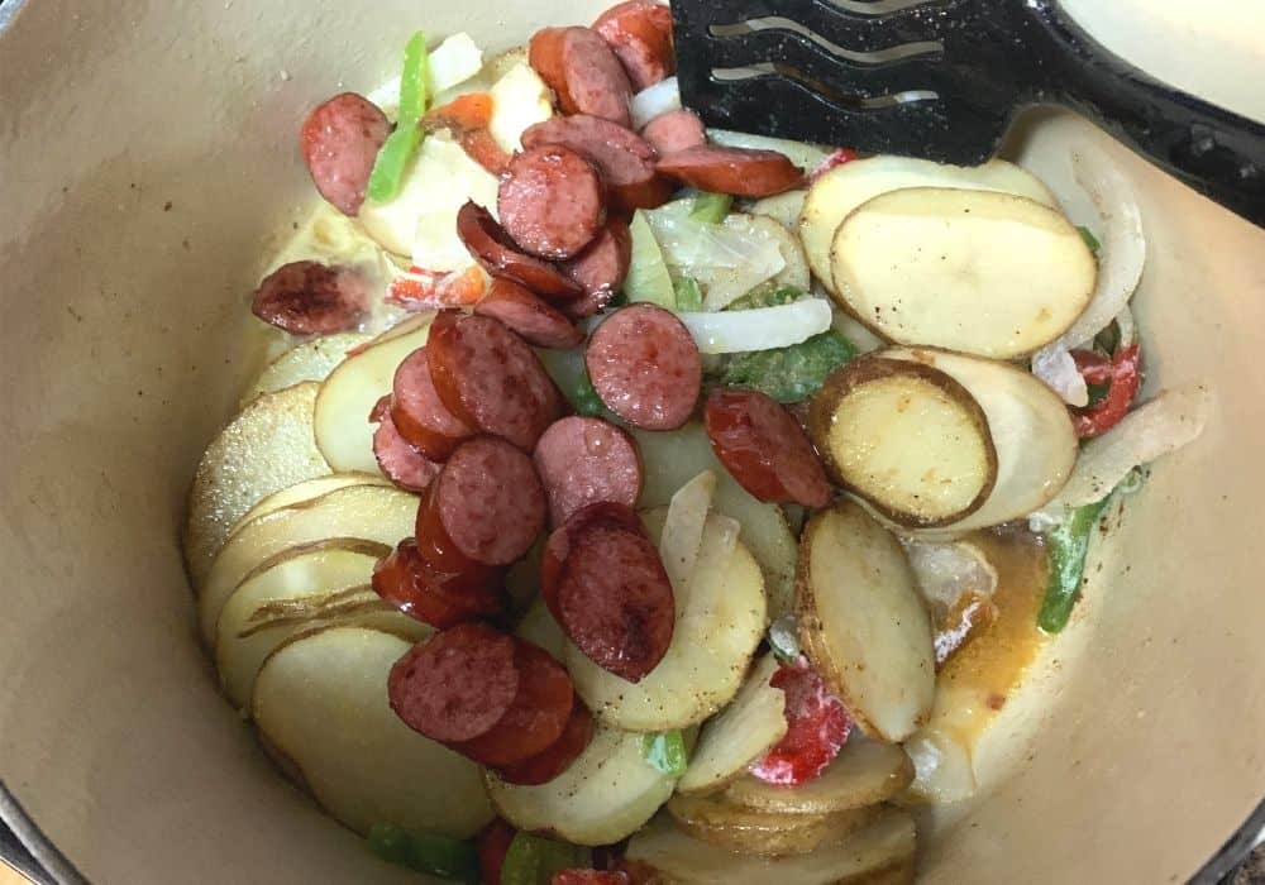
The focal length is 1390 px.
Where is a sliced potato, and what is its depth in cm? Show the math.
Position in the image: (962, 271)
Edges: (830, 256), (1093, 283)
Apparent span = sqrt((1093 - 830)^2 + (283 - 256)^2) = 264 px
Actual span ≈ 7.4 cm
Depth = focal length * actual span / apparent span = 1390 * 7.4 / 264 = 39.0 cm
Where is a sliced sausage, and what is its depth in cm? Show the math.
Position in the image: (616, 599)
Edges: (595, 522), (639, 680)
Apparent span = sqrt((639 - 595)^2 + (680 - 522)^2) = 164 px
Actual span ≈ 4.1 cm
Depth = focal length * actual span / apparent span = 1390 * 4.1 / 164 = 34.7 cm
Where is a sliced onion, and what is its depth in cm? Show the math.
Position in the image: (1130, 449)
Edges: (1029, 524), (1207, 392)
Apparent span = sqrt((1207 - 1029)^2 + (524 - 392)^2) = 222 px
Actual span ≈ 6.1 cm
Depth = focal length * actual span / apparent span = 1390 * 6.1 / 222 = 38.2 cm
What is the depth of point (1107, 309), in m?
0.386
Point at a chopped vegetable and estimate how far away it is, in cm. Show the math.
Position in the image: (404, 124)
Edges: (382, 201), (425, 36)
Apparent span = sqrt((425 - 382)^2 + (201 - 36)^2) = 171 px
Actual span ≈ 5.3 cm
Depth = focal length * actual span / apparent span = 1390 * 5.3 / 171 = 43.1 cm
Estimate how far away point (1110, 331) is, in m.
0.399
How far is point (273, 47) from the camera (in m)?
0.414
